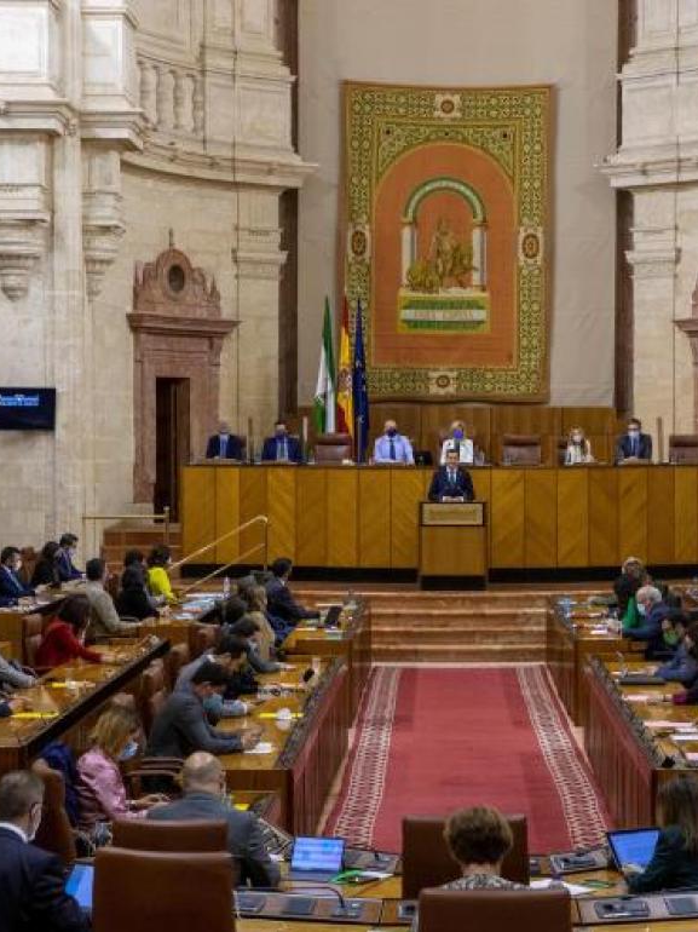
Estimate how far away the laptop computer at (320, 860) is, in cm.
689.5
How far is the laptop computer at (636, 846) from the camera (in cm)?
673.0
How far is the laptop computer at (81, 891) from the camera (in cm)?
623.4
